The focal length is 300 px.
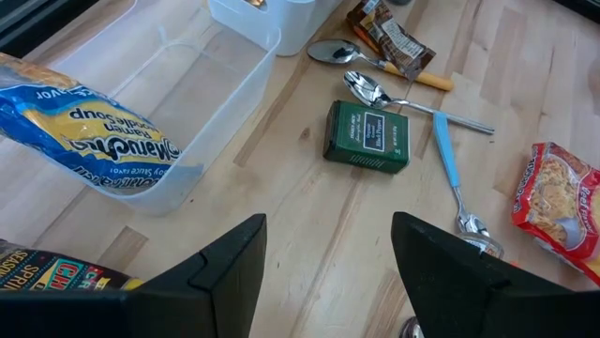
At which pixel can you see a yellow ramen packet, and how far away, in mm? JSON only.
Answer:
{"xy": [81, 131], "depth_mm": 183}

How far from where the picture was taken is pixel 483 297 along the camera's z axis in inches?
2.37

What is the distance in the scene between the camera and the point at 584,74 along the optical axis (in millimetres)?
459

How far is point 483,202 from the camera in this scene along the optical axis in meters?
0.334

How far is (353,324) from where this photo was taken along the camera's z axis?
26.1 centimetres

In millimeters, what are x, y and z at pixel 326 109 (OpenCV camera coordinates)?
(27, -70, 343)

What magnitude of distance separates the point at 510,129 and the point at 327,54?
25.2 cm

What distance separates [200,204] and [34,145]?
135mm

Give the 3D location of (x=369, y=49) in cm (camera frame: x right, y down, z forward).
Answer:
(8.7, -15.9, 39.2)

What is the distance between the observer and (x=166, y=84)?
1.034 ft

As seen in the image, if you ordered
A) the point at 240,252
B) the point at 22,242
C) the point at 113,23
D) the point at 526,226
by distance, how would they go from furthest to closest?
1. the point at 113,23
2. the point at 526,226
3. the point at 22,242
4. the point at 240,252

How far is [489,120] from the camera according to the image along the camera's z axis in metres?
0.385

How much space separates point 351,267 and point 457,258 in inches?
8.67

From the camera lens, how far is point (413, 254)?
0.291 ft

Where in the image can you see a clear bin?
[211, 84]

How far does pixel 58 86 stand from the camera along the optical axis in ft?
0.624

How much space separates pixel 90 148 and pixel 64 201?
111 mm

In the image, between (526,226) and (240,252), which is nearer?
(240,252)

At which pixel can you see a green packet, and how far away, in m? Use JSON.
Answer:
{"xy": [368, 138], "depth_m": 0.300}

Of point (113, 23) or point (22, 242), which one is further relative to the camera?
point (113, 23)
